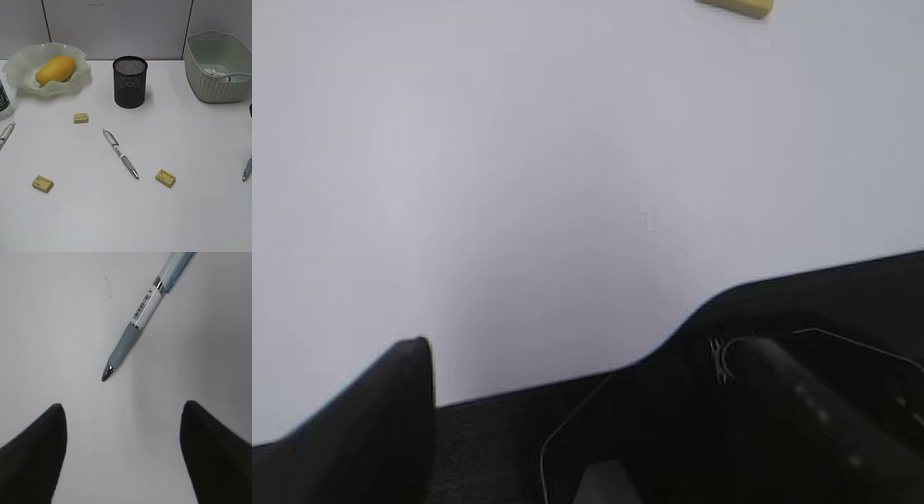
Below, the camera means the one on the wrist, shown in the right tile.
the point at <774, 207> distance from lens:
298 mm.
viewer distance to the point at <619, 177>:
291 mm.
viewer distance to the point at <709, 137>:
297 mm.
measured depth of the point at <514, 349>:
280 mm.
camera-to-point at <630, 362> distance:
286 mm.
